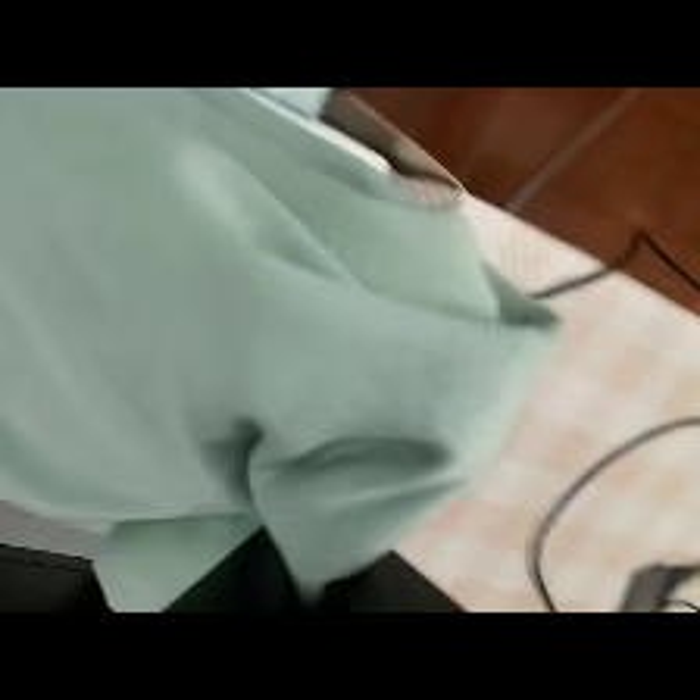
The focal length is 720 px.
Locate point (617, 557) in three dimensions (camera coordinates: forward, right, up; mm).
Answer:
(608, 265, -142)

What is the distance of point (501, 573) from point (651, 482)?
14.8 centimetres

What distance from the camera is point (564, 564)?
57.9 cm

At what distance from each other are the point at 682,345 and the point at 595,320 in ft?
0.333

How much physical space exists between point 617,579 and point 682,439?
141 mm

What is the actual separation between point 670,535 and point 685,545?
0.099ft

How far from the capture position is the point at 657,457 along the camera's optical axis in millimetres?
565

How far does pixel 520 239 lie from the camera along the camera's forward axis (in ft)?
1.244

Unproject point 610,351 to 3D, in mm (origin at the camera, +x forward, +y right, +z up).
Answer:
(472, 202, 26)

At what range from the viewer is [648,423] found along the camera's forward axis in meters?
0.535

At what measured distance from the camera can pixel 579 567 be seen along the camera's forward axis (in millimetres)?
591

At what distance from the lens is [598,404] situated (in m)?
0.497

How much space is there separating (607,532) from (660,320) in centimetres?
19.4

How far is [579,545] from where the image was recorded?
0.577 metres

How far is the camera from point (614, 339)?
18.38 inches

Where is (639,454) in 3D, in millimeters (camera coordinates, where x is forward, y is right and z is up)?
(554, 259, -49)

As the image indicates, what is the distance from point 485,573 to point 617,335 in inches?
7.83

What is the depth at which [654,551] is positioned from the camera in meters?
0.630
